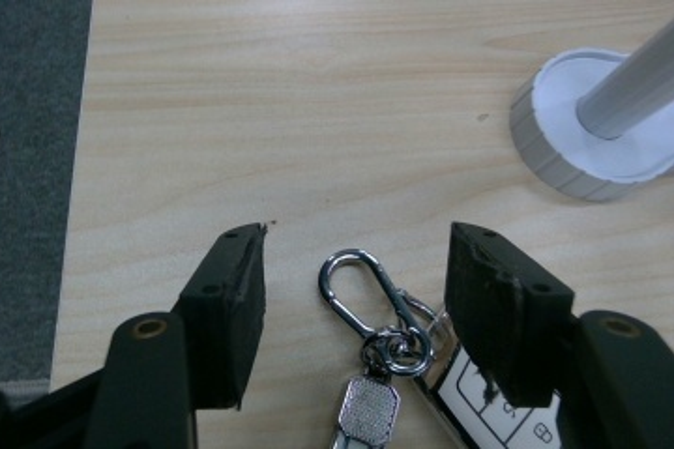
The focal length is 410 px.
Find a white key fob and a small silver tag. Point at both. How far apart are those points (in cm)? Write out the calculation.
White key fob: at (489, 412), depth ≈ 11.9 cm
Small silver tag: at (367, 412), depth ≈ 12.3 cm
Gap across the image ≈ 3.6 cm
Depth gap = 12.3 − 11.9 = 0.4 cm
Distance = √(gap across the image² + depth gap²) = √(3.6² + 0.4²) = 3.6 cm
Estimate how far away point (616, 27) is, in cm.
19.0
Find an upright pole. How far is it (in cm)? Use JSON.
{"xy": [646, 75], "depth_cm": 12.7}
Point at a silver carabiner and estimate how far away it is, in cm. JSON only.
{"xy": [358, 290], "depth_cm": 13.9}
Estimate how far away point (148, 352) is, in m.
0.060
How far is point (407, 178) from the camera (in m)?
0.155
